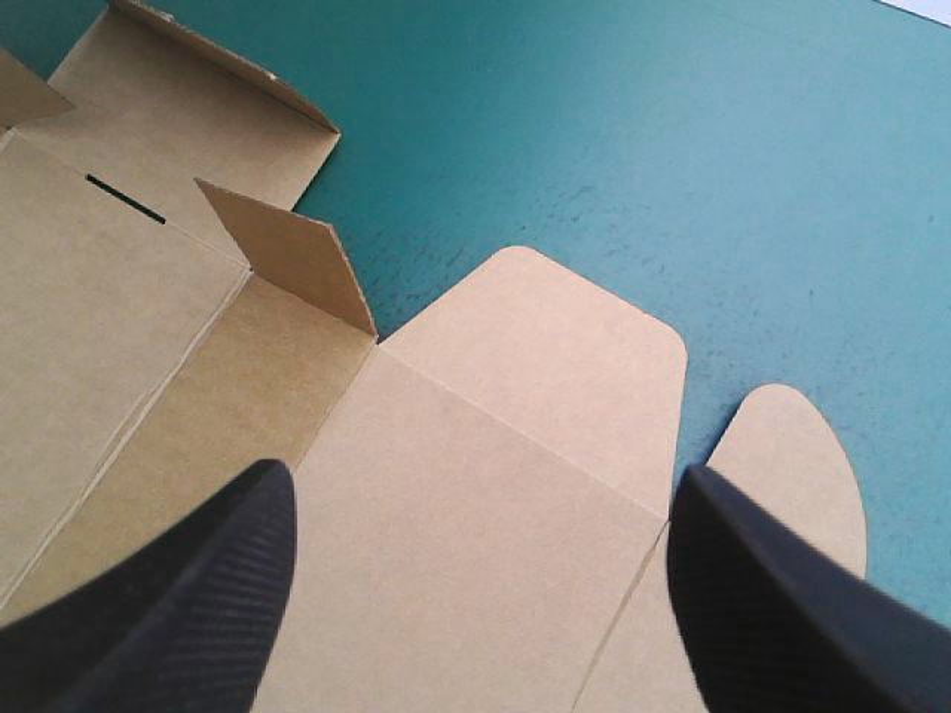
| tool tip to the slit (mm) | 421 |
